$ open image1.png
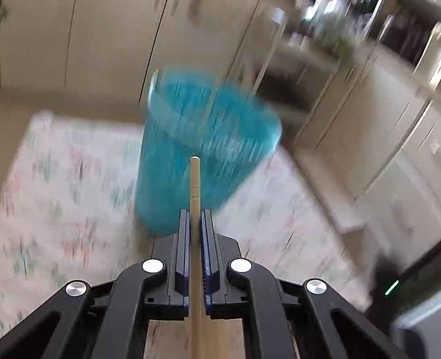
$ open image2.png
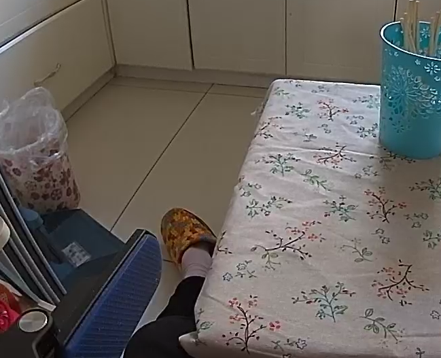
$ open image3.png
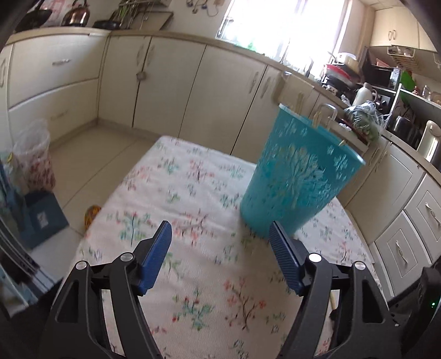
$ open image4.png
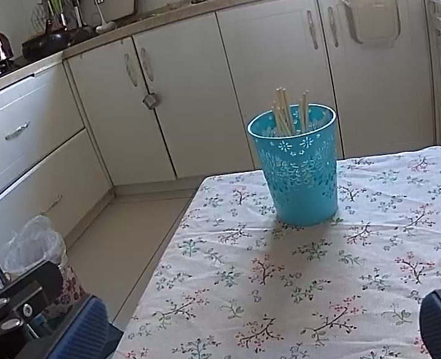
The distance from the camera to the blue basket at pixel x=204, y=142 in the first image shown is 188 mm.
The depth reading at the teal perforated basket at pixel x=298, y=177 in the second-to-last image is 161 mm.
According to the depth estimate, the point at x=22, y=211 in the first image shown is 211 mm from the camera.
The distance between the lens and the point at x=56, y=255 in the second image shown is 795 mm.
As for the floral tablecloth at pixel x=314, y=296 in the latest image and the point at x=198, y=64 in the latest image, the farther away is the point at x=198, y=64 in the latest image.
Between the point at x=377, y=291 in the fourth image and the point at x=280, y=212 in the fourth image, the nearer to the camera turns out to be the point at x=377, y=291 in the fourth image.
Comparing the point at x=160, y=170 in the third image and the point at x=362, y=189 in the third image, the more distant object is the point at x=362, y=189 in the third image.
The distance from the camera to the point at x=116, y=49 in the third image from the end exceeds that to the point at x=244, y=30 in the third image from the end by 236 mm.
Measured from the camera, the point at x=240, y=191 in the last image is 726 mm away.
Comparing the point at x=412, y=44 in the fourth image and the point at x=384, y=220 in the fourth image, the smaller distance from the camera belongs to the point at x=384, y=220 in the fourth image.
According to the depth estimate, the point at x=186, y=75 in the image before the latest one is 848 mm from the camera.
